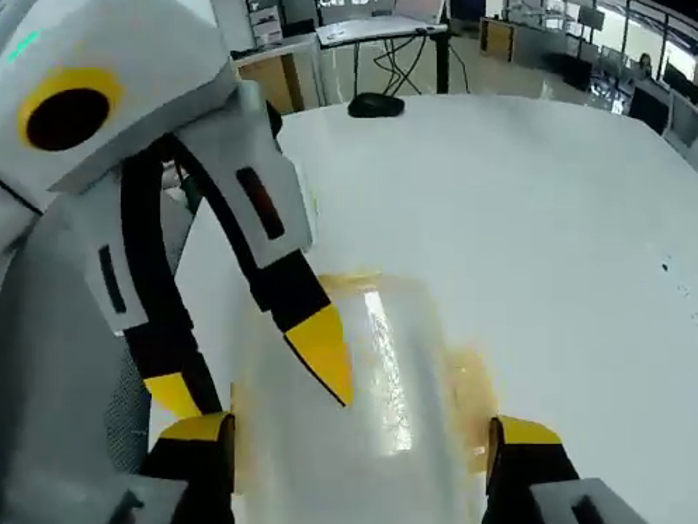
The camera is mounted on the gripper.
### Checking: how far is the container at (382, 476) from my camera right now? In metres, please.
0.158 m

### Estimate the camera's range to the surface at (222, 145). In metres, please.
0.089 m

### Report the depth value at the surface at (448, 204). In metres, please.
0.309 m

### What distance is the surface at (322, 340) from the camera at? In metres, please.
0.106 m

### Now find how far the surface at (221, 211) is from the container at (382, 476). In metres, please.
0.184 m

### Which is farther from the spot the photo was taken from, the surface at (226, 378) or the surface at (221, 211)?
the surface at (226, 378)

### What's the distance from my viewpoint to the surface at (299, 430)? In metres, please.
0.186 m

